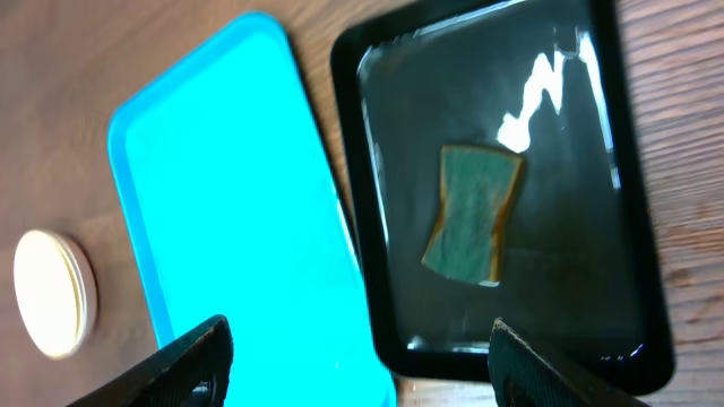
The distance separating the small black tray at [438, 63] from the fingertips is 9.7 inches.
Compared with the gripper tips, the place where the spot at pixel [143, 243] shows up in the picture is higher.
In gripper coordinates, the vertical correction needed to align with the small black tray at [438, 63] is 2.0 inches up.
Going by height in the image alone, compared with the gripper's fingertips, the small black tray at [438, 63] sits higher.
